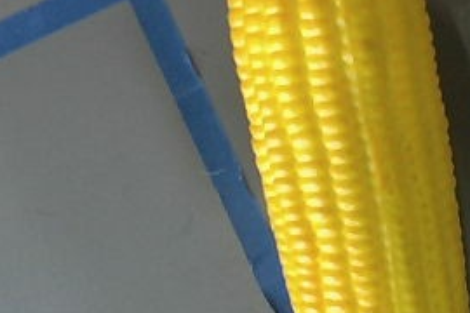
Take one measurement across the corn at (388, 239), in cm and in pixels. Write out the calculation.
Actual span ~ 4.6 cm
Opposite edges: (282, 261), (458, 226)
Span in the image = sqrt((458 - 282)**2 + (261 - 226)**2) = 179 px
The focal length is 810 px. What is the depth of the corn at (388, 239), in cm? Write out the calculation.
Distance = focal length * actual span / span in the image = 810 * 4.6 / 179 = 20.8 cm
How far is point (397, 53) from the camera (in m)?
0.194
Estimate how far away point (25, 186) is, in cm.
24.5
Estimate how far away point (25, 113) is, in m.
0.242
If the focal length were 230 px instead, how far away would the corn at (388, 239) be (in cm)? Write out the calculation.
Distance = focal length * actual span / span in the image = 230 * 4.6 / 179 = 5.9 cm
